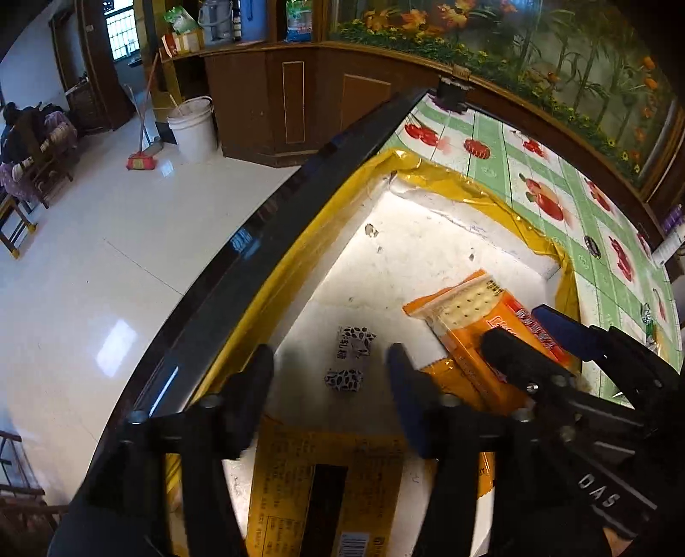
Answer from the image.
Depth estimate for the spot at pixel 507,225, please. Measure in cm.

~18 centimeters

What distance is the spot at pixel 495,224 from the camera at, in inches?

~7 inches

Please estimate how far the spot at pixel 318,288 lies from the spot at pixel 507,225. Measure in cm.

~16 centimeters

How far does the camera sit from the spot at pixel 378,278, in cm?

~17 centimeters

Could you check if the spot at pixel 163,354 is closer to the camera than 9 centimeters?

no

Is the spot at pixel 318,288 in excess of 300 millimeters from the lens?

no

